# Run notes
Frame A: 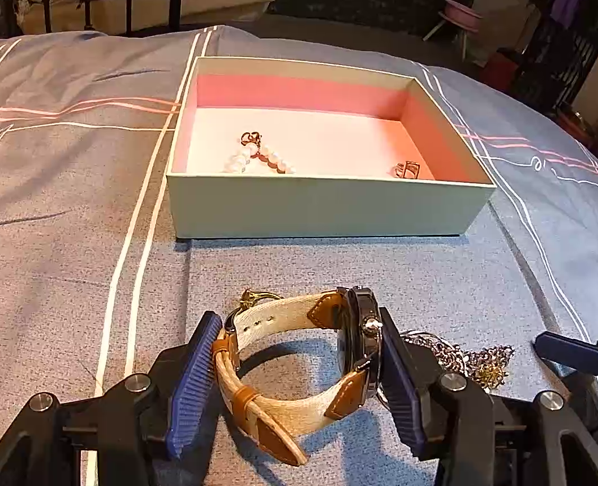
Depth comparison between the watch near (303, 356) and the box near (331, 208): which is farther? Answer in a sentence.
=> Of the two, the watch near (303, 356) and the box near (331, 208), the farther is the box.
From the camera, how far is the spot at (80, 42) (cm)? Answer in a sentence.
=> The camera is separated from the spot at (80, 42) by 34.0 centimeters.
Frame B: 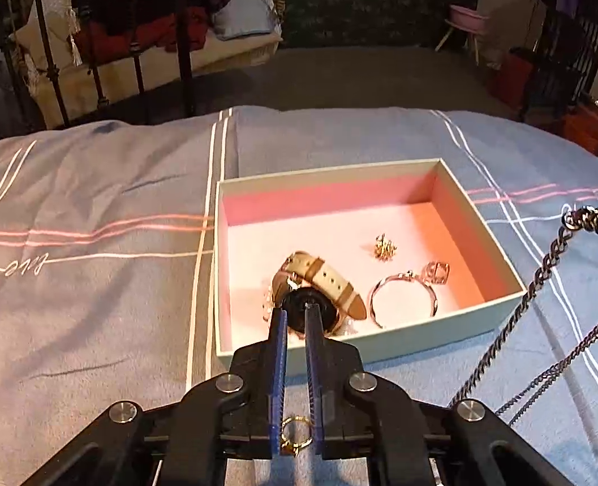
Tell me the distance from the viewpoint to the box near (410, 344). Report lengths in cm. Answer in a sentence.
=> The distance from the camera to the box near (410, 344) is 20.6 centimeters.
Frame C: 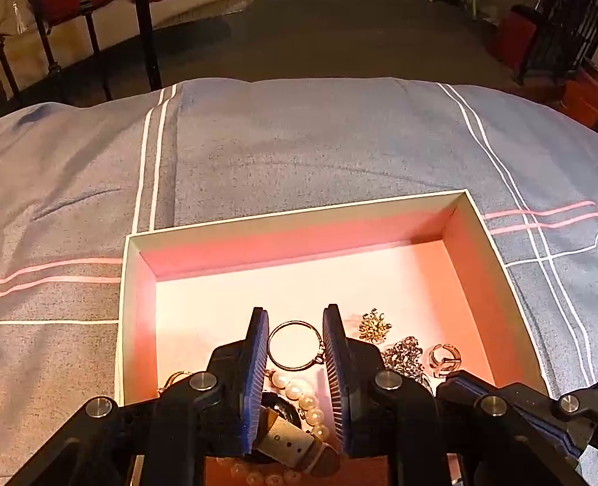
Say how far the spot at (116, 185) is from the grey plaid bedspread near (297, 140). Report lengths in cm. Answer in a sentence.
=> The distance separating the spot at (116, 185) and the grey plaid bedspread near (297, 140) is roughly 15.3 centimeters.
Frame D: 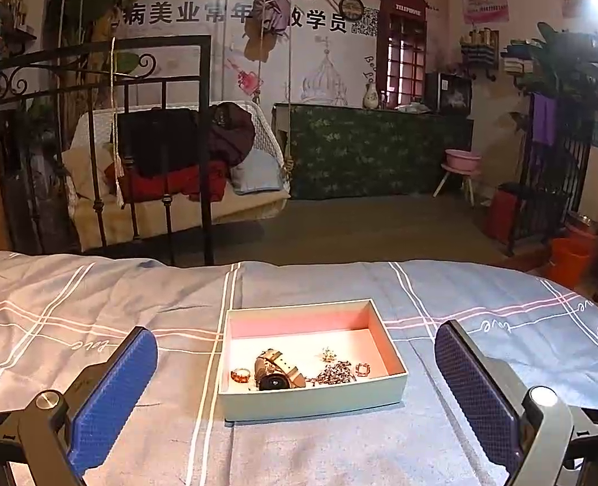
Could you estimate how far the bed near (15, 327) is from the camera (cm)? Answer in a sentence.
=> The depth of the bed near (15, 327) is 40.3 centimeters.
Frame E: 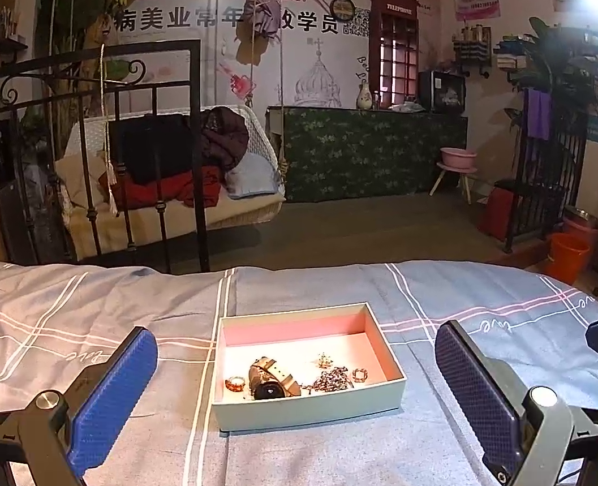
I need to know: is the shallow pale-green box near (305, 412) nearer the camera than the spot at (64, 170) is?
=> Yes
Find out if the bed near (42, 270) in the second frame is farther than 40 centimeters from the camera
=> No
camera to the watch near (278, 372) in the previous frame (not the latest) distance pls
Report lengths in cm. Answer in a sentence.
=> The camera is separated from the watch near (278, 372) in the previous frame (not the latest) by 35.5 centimeters.
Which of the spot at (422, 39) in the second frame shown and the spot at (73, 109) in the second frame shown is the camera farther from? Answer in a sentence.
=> Of the spot at (422, 39) in the second frame shown and the spot at (73, 109) in the second frame shown, the more remote from the camera is the spot at (422, 39) in the second frame shown.
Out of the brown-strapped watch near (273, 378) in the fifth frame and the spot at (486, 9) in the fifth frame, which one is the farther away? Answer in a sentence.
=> Out of the brown-strapped watch near (273, 378) in the fifth frame and the spot at (486, 9) in the fifth frame, the one further from the camera is the spot at (486, 9) in the fifth frame.
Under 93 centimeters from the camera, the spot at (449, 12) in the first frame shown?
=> No
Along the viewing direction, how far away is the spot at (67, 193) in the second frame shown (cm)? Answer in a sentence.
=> The spot at (67, 193) in the second frame shown is at a depth of 33.1 centimeters.
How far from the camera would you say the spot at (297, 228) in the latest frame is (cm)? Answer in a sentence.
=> The spot at (297, 228) in the latest frame sits 223.3 centimeters from the camera.
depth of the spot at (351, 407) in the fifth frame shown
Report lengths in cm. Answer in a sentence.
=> The range from the camera to the spot at (351, 407) in the fifth frame shown is 33.2 centimeters.
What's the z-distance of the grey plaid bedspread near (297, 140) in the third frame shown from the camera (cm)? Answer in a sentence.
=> The grey plaid bedspread near (297, 140) in the third frame shown is at a depth of 28.1 centimeters.
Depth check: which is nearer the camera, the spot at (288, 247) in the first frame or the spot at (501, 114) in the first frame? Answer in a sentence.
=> Of the spot at (288, 247) in the first frame and the spot at (501, 114) in the first frame, the one in front from the camera's view is the spot at (288, 247) in the first frame.
